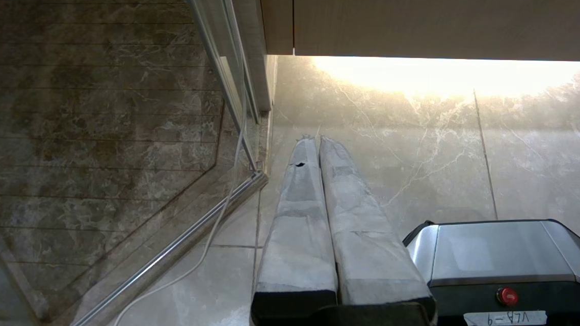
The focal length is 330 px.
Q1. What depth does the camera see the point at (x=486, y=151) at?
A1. 86.3 centimetres or so.

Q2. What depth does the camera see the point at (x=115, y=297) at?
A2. 69.1 centimetres or so.

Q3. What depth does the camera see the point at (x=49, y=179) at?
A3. 80.0 centimetres or so.

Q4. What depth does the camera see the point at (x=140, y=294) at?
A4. 72.1 centimetres or so.

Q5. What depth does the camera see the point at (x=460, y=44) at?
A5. 67.3 centimetres or so.

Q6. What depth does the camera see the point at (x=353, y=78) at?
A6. 94.3 centimetres or so.

